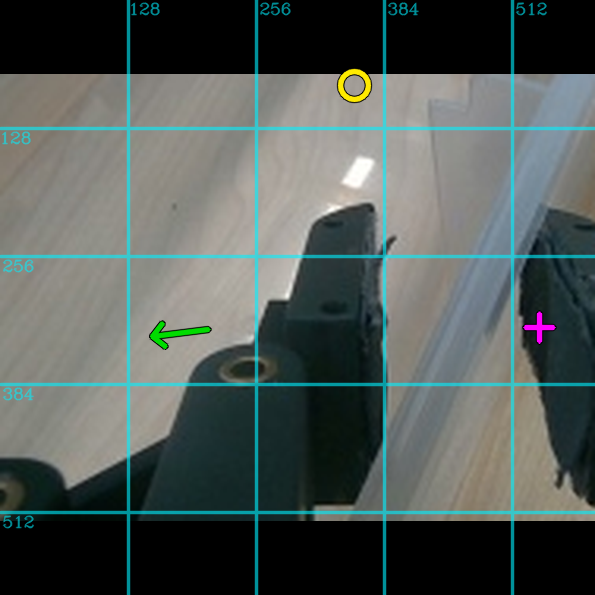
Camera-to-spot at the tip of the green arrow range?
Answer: 203 mm.
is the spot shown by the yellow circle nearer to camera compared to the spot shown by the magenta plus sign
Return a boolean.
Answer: False
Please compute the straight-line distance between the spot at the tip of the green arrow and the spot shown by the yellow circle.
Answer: 106 mm.
